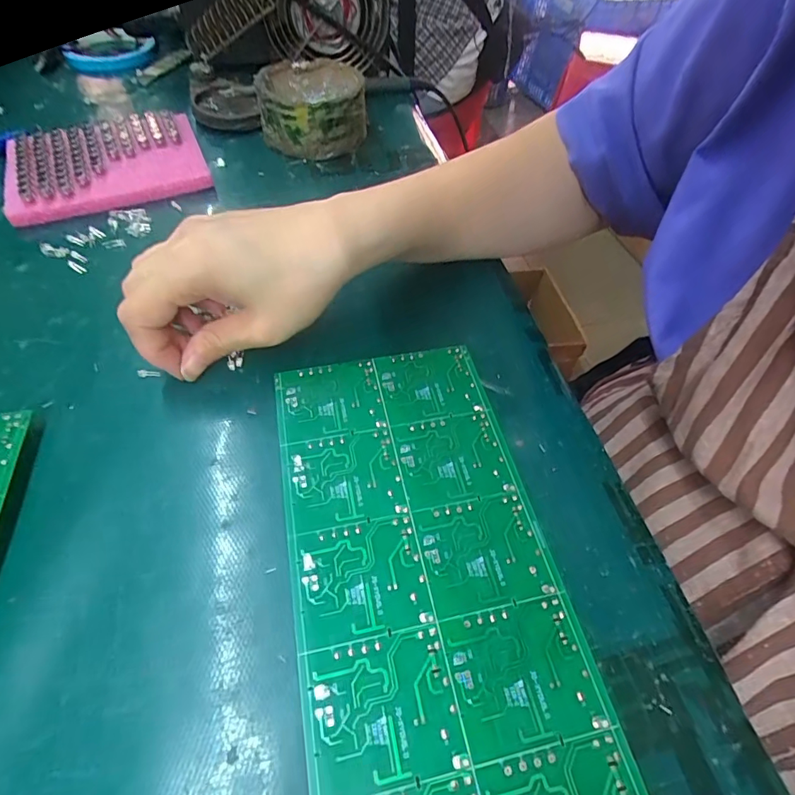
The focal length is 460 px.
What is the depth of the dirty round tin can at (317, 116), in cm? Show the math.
Edges: (259, 108), (366, 108)
True size ≈ 9.5 cm
Size in the image = 366 - 259 = 107 px
Distance = focal length × true size / size in the image = 460 × 9.5 / 107 = 40.8 cm
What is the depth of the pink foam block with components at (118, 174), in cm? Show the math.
Edges: (3, 186), (200, 147)
True size ≈ 15.7 cm
Size in the image = √((200 - 3)² + (186 - 147)²) = 201 px
Distance = focal length × true size / size in the image = 460 × 15.7 / 201 = 35.9 cm
